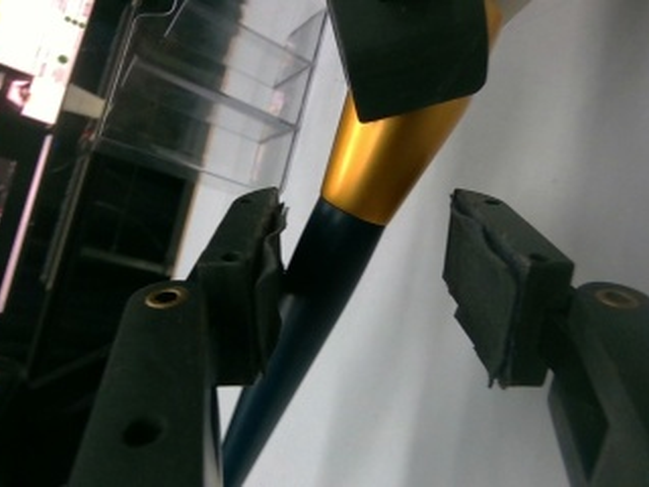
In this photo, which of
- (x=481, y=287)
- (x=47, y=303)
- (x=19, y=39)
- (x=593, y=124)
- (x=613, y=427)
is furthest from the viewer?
(x=19, y=39)

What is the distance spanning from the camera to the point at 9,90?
1458mm

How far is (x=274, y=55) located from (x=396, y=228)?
147mm

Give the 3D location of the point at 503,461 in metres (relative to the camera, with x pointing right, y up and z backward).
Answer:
(0.046, -0.055, -0.110)

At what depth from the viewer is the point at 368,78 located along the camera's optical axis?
0.218 ft

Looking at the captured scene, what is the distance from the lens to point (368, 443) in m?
0.152

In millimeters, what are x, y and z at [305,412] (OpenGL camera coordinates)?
(-8, -73, -189)

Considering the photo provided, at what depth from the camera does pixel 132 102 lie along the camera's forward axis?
0.219 meters

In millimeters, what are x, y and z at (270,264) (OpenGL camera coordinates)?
(-10, -4, -86)

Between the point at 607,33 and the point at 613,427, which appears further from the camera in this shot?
the point at 607,33

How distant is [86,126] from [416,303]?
172.6 cm

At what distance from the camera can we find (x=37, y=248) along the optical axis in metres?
1.502

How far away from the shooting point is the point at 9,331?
4.813 feet

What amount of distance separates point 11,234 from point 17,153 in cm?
26.7

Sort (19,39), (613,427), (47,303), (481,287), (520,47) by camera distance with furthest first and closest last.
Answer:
(19,39) → (47,303) → (520,47) → (481,287) → (613,427)

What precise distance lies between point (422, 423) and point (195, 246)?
0.303 meters

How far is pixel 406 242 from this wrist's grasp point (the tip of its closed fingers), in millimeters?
60

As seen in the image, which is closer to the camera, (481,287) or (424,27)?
(424,27)

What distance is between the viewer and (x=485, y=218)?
9.1 centimetres

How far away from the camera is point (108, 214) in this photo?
168.1cm

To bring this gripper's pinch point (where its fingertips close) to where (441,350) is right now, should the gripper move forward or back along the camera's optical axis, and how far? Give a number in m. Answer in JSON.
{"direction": "forward", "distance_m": 0.029}

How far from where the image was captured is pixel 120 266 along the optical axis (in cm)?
155.8

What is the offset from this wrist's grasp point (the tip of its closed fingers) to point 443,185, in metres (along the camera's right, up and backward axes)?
(0.034, 0.016, -0.046)

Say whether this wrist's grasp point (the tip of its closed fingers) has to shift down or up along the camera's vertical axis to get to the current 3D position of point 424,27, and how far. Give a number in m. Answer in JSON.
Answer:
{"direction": "up", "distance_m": 0.027}

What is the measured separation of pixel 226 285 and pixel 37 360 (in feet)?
4.071

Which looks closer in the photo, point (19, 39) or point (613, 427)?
point (613, 427)

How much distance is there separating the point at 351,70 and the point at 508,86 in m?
0.096
